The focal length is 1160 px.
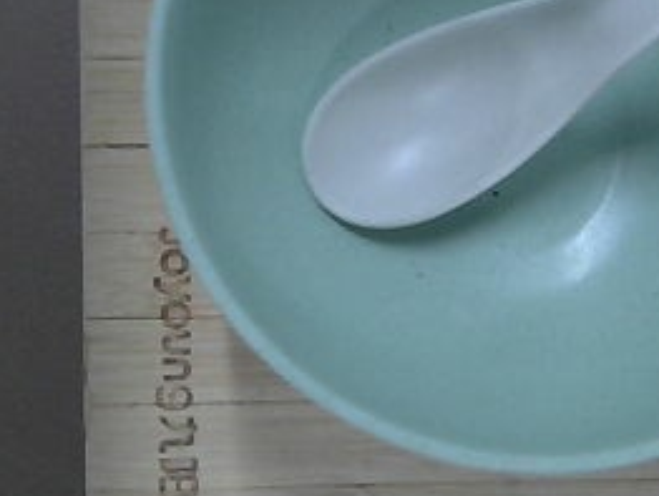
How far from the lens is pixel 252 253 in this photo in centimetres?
22.3

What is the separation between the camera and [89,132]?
1.009ft

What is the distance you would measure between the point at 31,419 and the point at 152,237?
2.34 inches

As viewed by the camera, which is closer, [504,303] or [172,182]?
[172,182]

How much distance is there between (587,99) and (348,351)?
0.228ft

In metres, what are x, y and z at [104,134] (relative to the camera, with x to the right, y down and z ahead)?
(-0.059, -0.030, 0.307)

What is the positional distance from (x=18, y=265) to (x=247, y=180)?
0.109 metres

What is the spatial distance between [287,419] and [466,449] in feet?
0.395

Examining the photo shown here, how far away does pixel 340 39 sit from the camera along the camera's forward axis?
250 millimetres

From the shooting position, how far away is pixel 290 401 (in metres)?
0.309

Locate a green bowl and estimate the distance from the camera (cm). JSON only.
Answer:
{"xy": [652, 220], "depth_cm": 24.7}

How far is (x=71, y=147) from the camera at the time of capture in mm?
315

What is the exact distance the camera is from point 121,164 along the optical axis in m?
0.307

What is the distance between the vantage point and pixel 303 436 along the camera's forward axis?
0.309m

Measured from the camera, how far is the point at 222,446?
0.309m

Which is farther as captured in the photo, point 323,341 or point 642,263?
point 642,263

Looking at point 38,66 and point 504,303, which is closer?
point 504,303

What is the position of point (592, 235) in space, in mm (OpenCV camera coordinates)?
(57, -3, 251)
